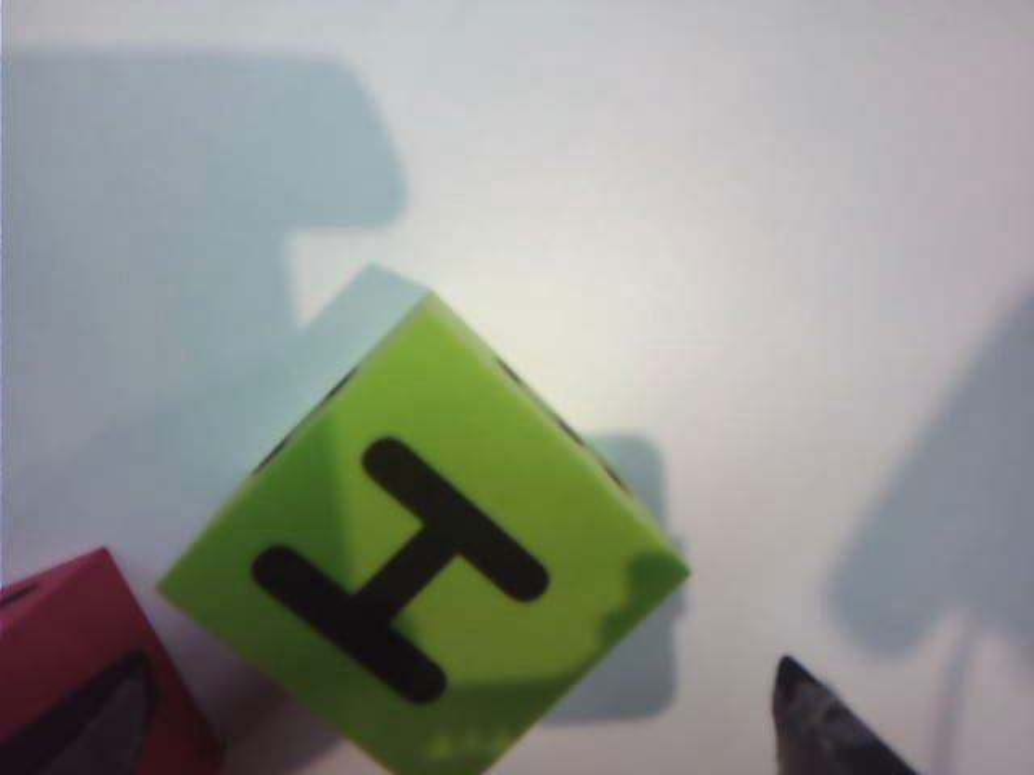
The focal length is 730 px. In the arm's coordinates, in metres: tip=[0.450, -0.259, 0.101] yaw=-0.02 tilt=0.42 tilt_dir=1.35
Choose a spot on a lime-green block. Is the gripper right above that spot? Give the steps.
Lime-green block: pixel (432, 557)
Spot straight below the gripper: (459, 662)
Offset right in the picture: about -0.003 m
Offset up in the picture: about 0.015 m
Picture right, in the arm's axes = (cos(yaw), sin(yaw)) = (cos(-0.02), sin(-0.02)) = (1.000, -0.020)
Picture up, in the arm's axes = (-sin(yaw), cos(yaw)) = (0.020, 1.000)
Move = offset right * picture right + offset up * picture up = -0.003 * (1.000, -0.020) + 0.015 * (0.020, 1.000) = (-0.003, 0.015) m
Goal = tip + move = (0.450, -0.259) + (-0.003, 0.015) = (0.447, -0.244) m
Length of the move = sqrt((-0.003)^2 + 0.015^2) = 0.015 m
Lined up (within 0.02 m)? 0.015 < 0.02, so yes
